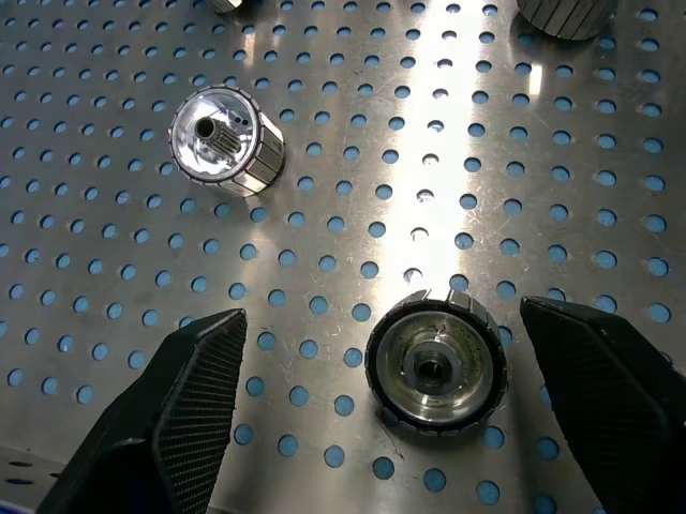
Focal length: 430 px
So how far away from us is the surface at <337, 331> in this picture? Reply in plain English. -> In camera coordinates, the surface at <337, 331> has a depth of 13.9 centimeters.
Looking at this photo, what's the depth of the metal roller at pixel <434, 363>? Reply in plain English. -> The metal roller at pixel <434, 363> sits 10.8 centimeters from the camera.
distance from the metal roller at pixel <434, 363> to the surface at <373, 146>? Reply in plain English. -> The 3D distance between the metal roller at pixel <434, 363> and the surface at <373, 146> comes to 8.7 centimeters.
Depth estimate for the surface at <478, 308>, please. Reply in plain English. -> Measured from the camera, the surface at <478, 308> is 11.6 centimeters away.
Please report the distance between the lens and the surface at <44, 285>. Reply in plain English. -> The depth of the surface at <44, 285> is 16.8 centimeters.
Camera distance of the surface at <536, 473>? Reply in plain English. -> Looking through the camera, the surface at <536, 473> is about 11.6 centimeters away.
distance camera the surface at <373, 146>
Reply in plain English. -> The z-distance from the camera to the surface at <373, 146> is 15.9 centimeters.
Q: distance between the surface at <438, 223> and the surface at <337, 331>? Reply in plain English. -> The estimated distance from the surface at <337, 331> to the surface at <438, 223> is 5.0 centimeters.
